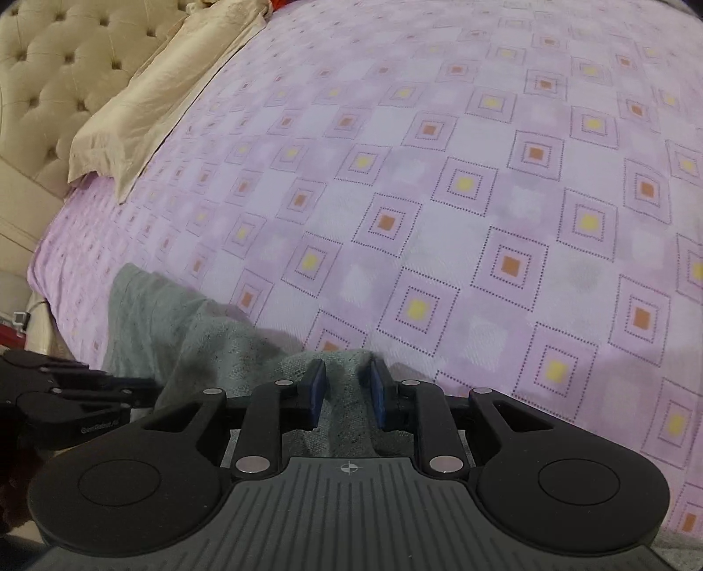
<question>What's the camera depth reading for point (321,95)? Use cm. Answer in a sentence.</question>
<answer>The image puts point (321,95) at a depth of 30.2 cm.</answer>
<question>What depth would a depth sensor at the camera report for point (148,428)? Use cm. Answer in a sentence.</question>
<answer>The depth at point (148,428) is 6.5 cm.</answer>
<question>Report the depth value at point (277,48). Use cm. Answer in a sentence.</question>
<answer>In camera coordinates, point (277,48) has a depth of 43.1 cm.</answer>
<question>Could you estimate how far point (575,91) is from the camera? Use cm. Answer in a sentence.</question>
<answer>The image puts point (575,91) at a depth of 18.0 cm.</answer>
